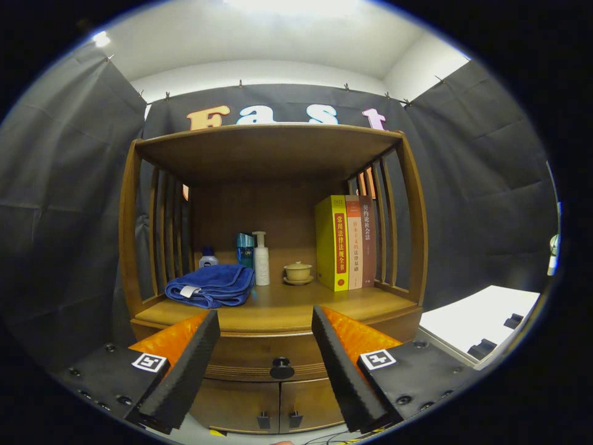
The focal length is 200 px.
The z-distance from the camera to the wooden countertop seen at (x=286, y=306) is 39.6 cm.
The distance from the camera to the spot at pixel (x=109, y=279) is 58.1 cm.
Going straight from the spot at pixel (x=301, y=305) to the wooden countertop seen at (x=286, y=306) covers 3.2 cm.
Measured in 3D, the distance from the spot at pixel (x=275, y=151) to the spot at pixel (x=109, y=279) is 93.5 cm.
The spot at pixel (x=249, y=206) is at a depth of 68.0 cm.
Depth-wise, of the spot at pixel (x=275, y=151) and the spot at pixel (x=144, y=207), the nearer is the spot at pixel (x=275, y=151).
Between the spot at pixel (x=389, y=215) and the spot at pixel (x=249, y=206), the distance is 44.9 cm.
Straight-line distance, the spot at pixel (x=144, y=207) to the spot at pixel (x=217, y=93): 122.7 cm.
